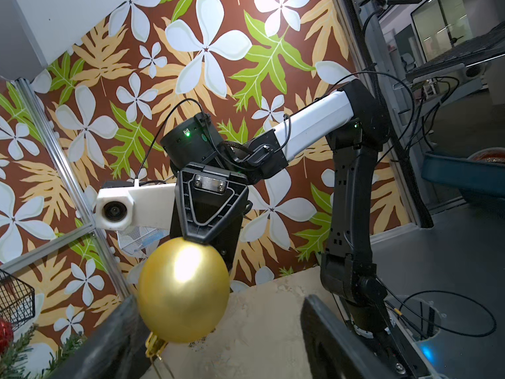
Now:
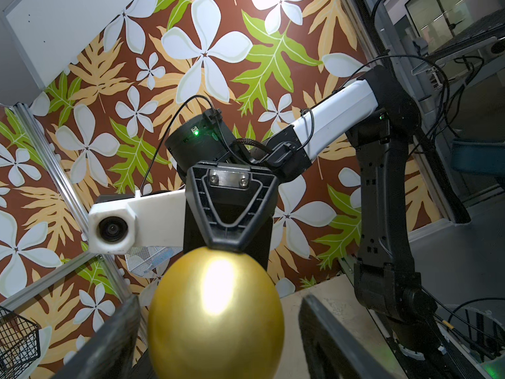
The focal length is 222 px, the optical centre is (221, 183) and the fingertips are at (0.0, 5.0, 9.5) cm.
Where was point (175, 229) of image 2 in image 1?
[165, 216]
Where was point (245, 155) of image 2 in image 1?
[230, 154]
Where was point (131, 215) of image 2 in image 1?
[130, 201]
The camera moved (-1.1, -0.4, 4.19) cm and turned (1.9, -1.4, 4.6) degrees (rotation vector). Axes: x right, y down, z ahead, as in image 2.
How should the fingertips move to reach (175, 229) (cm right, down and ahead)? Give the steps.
Same point in image 1: (165, 216)
Lens distortion: small
With the camera's turn undone = (165, 216) rotated by (-1.9, 1.4, -4.6) degrees = (174, 228)
Disparity in x = 174 - 175 = -1 px, too small to triangulate
Depth ~ 18.6 cm
Right of the camera ~ -3.9 cm
Down from the camera ~ 3.6 cm
From the fingertips = (right, down, depth) - fingertips = (-3.9, 3.6, 18.6) - (0.0, 5.0, 9.5) = (-3.9, -1.4, 9.1) cm
If I closed now, would that point be between the fingertips? no
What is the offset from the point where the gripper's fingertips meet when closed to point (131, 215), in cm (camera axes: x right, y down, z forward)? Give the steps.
Same point in image 1: (130, 201)
Lens distortion: small, but non-square pixels can throw off triangulation
Depth ~ 16.9 cm
Right of the camera = (x - centre x) * depth / focal length = (131 - 221) * 16.9 / 222 = -6.9 cm
Down from the camera = (y - centre y) * depth / focal length = (215 - 183) * 16.9 / 222 = 2.4 cm
From the fingertips = (right, down, depth) - fingertips = (-6.9, 2.4, 16.9) - (0.0, 5.0, 9.5) = (-6.9, -2.6, 7.4) cm
If I closed now, would that point be between the fingertips? no
